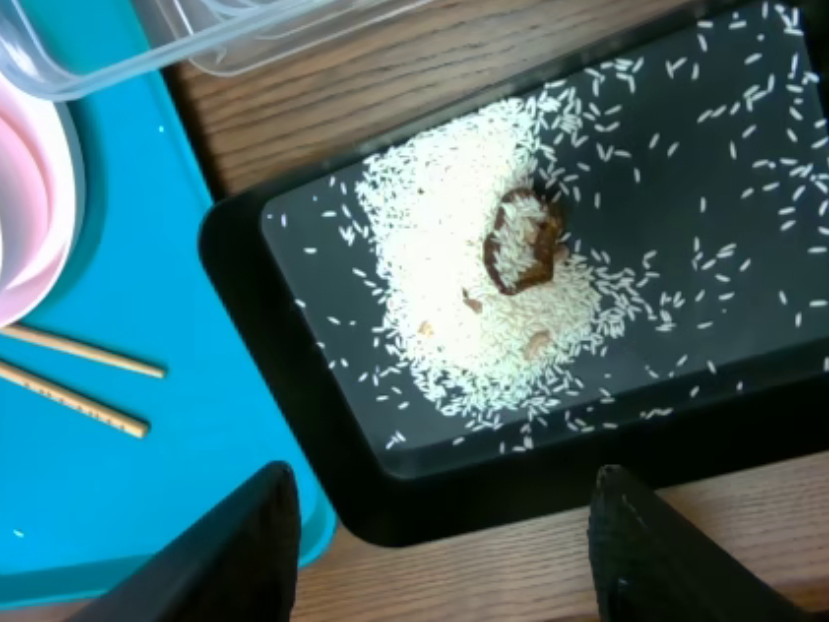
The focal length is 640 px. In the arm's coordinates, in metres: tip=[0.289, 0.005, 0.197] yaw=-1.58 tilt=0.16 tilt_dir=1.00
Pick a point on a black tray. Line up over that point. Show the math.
Black tray: at (436, 487)
Where the gripper would land: (504, 200)
Error right in the picture ≈ -0.031 m
Error up in the picture ≈ -0.157 m
Picture right, in the arm's axes = (cos(yaw), sin(yaw)) = (cos(-1.58), sin(-1.58)) = (-0.009, -1.000)
Picture up, in the arm's axes = (-sin(yaw), cos(yaw)) = (1.000, -0.009)
Move = error right × picture right + error up × picture up = -0.031 × (-0.009, -1.000) + (-0.157) × (1.000, -0.009) = (-0.157, 0.032) m
Target = tip + move = (0.289, 0.005) + (-0.157, 0.032) = (0.132, 0.037) m
Distance to move = √((-0.157)² + 0.032²) = 0.160 m
Lined up already (within 0.02 m)? 0.160 ≥ 0.02, so no
